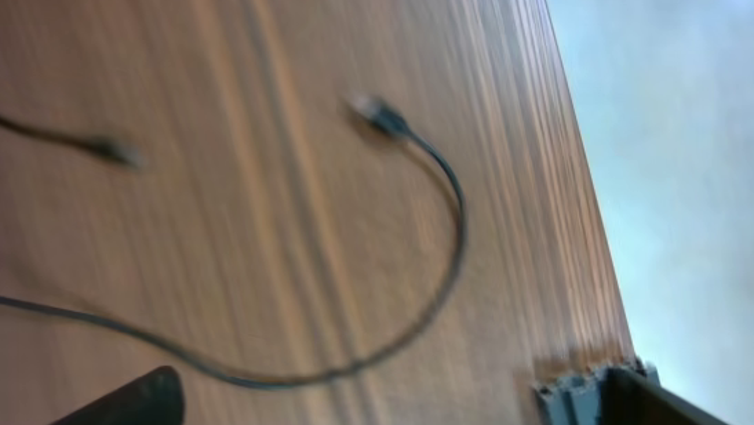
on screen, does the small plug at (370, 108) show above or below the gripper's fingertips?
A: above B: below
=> A
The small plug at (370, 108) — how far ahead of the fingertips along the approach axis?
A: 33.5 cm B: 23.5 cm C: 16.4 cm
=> C
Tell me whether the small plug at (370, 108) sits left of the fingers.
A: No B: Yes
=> B
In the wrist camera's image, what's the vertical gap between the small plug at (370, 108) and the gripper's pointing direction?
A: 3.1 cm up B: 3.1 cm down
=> A
